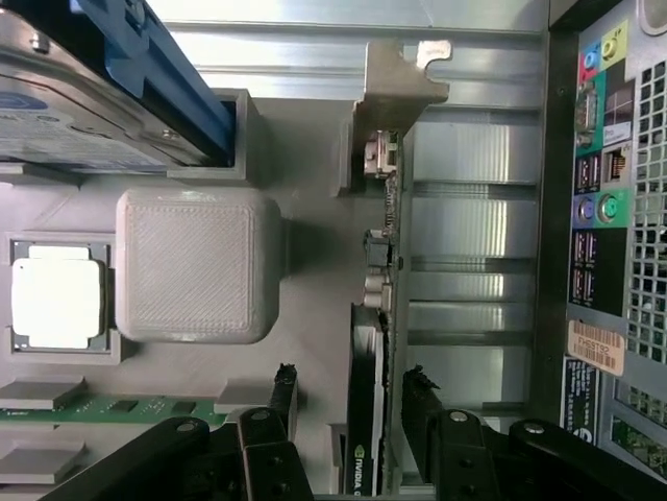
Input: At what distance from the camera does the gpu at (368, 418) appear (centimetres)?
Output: 14.2 cm
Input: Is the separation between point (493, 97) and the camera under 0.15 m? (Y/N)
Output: N
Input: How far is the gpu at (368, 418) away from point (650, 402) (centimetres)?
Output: 12.8 cm
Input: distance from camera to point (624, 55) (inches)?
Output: 6.7 in
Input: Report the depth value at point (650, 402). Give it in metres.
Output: 0.174 m
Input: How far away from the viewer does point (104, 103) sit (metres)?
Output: 0.098 m
